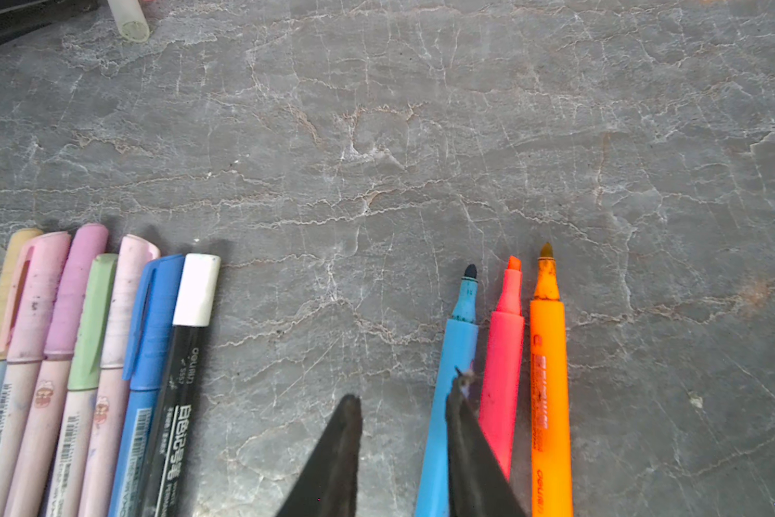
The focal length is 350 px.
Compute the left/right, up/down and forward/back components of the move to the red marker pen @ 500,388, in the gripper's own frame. right: 4.4 cm, down: 4.1 cm, forward: 4.3 cm
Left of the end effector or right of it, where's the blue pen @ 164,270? left
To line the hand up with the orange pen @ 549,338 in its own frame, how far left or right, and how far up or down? right: 6.7 cm, down: 2.7 cm
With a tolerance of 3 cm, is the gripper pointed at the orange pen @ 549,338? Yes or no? no
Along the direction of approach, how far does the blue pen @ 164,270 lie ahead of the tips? 7.7 cm
